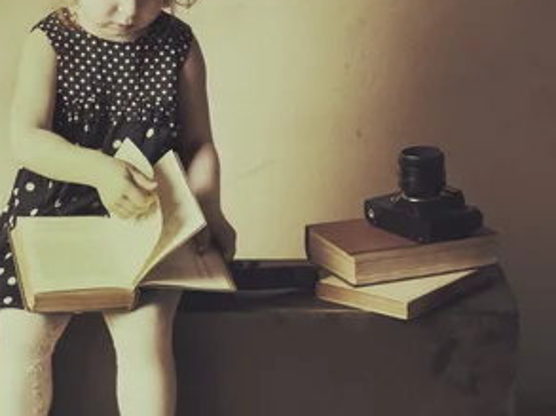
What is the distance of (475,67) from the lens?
2323 mm

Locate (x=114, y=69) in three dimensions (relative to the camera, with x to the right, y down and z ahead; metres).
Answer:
(-0.20, -0.17, 1.94)

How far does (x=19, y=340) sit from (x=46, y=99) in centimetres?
30

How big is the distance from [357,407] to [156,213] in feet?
1.11

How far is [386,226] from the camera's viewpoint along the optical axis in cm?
196

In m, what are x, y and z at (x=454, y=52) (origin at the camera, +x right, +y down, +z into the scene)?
(0.26, -0.23, 2.32)

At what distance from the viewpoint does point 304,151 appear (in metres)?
2.36

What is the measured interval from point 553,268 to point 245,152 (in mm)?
514

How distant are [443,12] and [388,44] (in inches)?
3.7

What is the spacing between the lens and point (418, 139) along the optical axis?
2.35 meters

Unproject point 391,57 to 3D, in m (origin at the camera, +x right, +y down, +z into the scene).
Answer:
(0.17, -0.22, 2.31)

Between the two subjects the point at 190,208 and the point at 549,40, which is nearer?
the point at 190,208

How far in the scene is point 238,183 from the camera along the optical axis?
237cm

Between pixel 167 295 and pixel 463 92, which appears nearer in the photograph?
pixel 167 295

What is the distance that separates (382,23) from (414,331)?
60 cm

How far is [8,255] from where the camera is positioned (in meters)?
1.90

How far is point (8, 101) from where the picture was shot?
2.32 meters

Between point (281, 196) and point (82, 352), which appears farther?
point (281, 196)

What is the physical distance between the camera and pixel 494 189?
2.38 meters

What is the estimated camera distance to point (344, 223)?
199cm

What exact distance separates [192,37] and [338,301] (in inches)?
15.3
